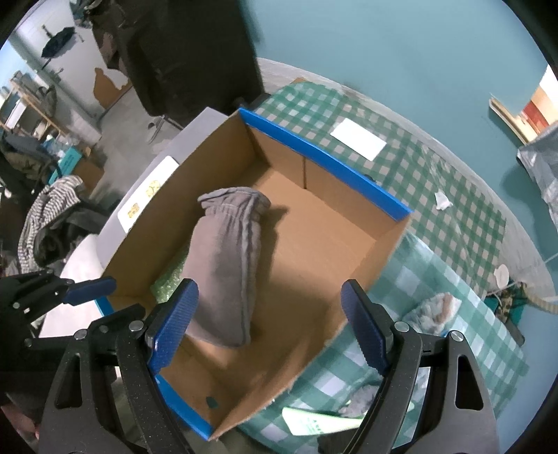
1. What's the distance from my viewpoint to the spot at (279, 299)?
The camera is 27.0cm from the spot at (279, 299).
2. From where the camera stands, is the spot at (360, 54) or the spot at (312, 295) closer?
the spot at (312, 295)
3. Depth reading at the spot at (302, 64)?
The camera is 75.5cm from the spot at (302, 64).
